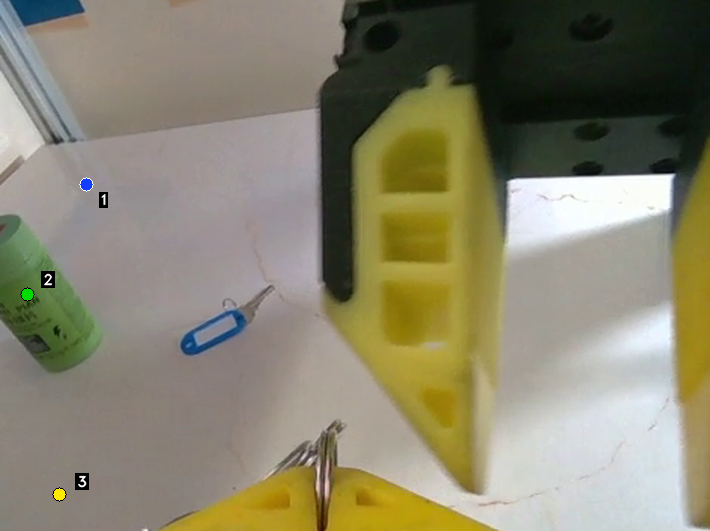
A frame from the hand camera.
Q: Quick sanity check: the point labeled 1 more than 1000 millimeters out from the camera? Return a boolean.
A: False
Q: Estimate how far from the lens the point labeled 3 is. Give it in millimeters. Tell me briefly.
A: About 331 millimeters from the camera.
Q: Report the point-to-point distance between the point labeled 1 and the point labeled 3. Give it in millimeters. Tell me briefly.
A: I'd say 399 millimeters.
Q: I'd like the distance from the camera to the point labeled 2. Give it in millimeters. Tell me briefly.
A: Roughly 370 millimeters.
